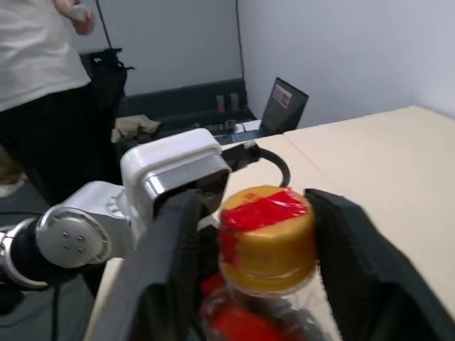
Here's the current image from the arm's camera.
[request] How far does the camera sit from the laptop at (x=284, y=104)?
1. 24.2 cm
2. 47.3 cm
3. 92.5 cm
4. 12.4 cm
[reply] 3.
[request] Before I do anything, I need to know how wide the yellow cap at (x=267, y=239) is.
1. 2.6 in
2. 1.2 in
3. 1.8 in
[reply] 2.
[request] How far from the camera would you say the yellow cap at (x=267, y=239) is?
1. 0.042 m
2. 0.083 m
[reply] 2.
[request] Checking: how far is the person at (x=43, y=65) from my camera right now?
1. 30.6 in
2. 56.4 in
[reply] 1.
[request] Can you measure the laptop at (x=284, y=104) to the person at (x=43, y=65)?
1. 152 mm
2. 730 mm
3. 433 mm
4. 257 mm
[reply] 2.
